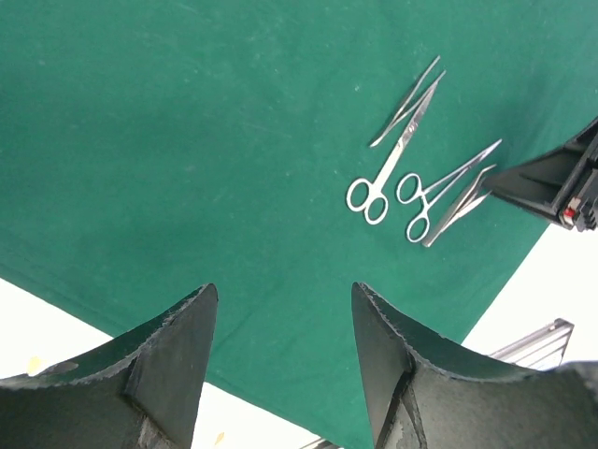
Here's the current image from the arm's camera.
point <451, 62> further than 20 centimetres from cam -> Yes
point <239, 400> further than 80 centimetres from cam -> No
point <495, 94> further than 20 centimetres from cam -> Yes
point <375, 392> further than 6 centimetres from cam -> Yes
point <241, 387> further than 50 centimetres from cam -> No
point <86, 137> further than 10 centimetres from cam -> Yes
